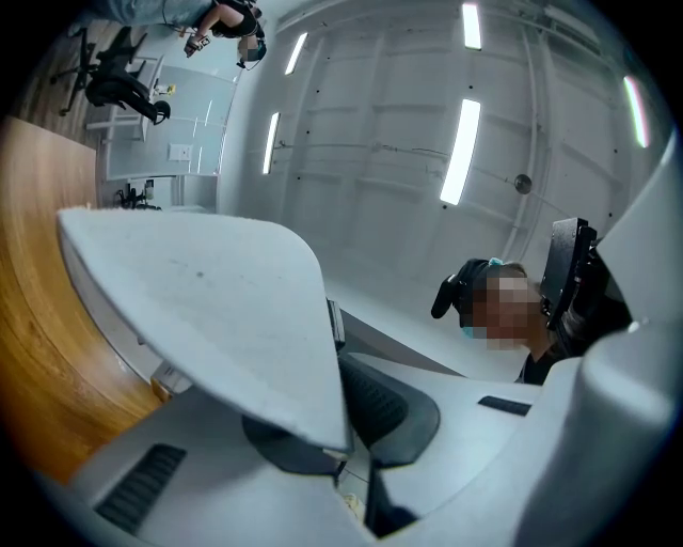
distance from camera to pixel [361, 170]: 2.4 m.
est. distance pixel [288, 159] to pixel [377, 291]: 3.1 m.
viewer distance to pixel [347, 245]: 2.9 m.
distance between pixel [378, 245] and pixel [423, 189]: 1.1 m.
